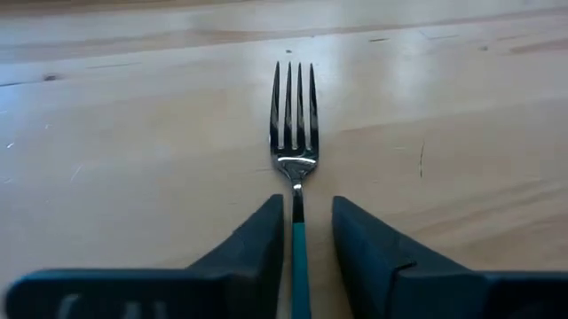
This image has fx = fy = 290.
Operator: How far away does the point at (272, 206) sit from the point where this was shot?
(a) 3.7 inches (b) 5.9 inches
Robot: a
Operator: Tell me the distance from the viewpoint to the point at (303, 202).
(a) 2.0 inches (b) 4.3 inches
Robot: b
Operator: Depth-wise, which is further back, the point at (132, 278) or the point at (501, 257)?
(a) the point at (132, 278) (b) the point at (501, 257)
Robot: b
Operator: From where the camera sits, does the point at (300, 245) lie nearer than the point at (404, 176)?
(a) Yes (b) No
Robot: a
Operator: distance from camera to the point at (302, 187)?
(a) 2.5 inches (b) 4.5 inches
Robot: b
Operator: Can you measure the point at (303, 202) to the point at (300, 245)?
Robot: 0.7 inches
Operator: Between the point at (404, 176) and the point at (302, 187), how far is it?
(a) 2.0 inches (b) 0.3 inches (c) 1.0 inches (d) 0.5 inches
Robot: a
